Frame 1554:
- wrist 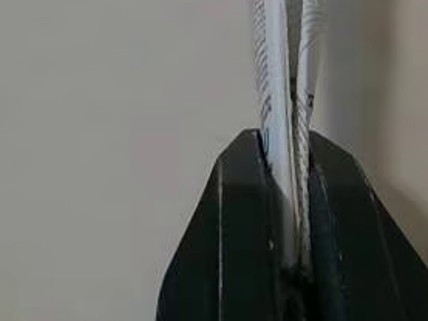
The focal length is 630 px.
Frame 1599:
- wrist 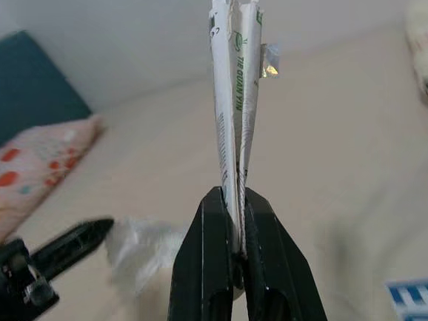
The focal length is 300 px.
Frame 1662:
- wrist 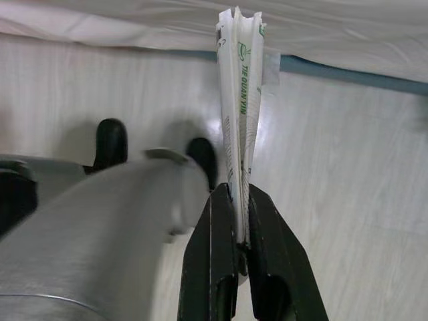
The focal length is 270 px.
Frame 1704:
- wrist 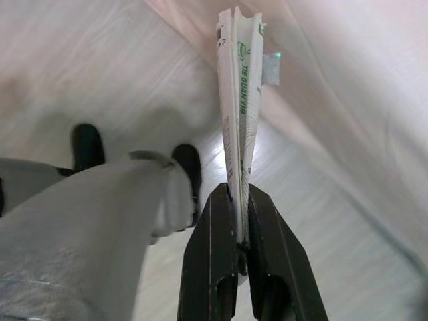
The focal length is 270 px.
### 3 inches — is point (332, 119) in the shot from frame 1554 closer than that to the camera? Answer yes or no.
no

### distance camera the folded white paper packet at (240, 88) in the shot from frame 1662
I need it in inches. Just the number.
4.0

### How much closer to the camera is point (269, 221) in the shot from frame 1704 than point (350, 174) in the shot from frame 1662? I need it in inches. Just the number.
22.4

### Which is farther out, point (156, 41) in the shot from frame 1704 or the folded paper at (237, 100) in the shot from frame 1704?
point (156, 41) in the shot from frame 1704

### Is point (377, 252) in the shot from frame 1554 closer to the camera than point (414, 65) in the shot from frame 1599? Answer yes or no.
yes

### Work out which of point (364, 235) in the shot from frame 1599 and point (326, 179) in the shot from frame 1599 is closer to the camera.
point (364, 235) in the shot from frame 1599

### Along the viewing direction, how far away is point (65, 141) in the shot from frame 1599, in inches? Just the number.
40.5

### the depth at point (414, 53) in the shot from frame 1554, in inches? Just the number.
5.1

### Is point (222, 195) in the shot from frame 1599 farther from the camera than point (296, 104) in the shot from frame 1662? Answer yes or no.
no

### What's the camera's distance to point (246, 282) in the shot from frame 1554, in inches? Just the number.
2.9

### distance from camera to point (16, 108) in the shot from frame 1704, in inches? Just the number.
24.0

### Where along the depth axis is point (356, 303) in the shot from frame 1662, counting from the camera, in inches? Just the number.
27.4

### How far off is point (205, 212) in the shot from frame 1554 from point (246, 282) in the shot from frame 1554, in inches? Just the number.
0.5

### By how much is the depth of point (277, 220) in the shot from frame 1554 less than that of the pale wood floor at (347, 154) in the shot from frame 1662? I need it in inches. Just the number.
21.8

